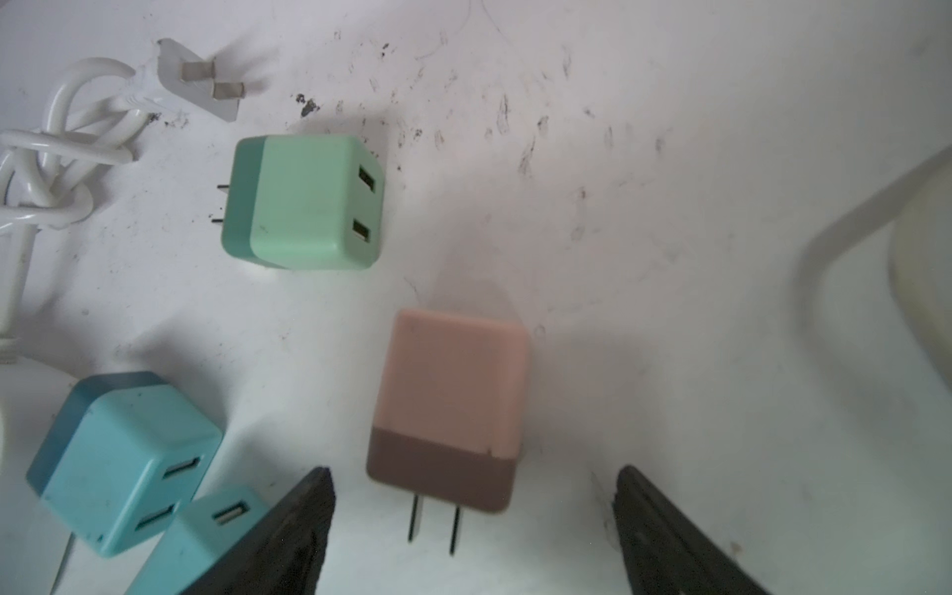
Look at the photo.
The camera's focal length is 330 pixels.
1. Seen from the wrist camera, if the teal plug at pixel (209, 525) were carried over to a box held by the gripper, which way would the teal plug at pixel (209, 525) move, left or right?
Right.
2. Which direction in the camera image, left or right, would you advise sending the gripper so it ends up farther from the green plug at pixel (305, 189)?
Right.
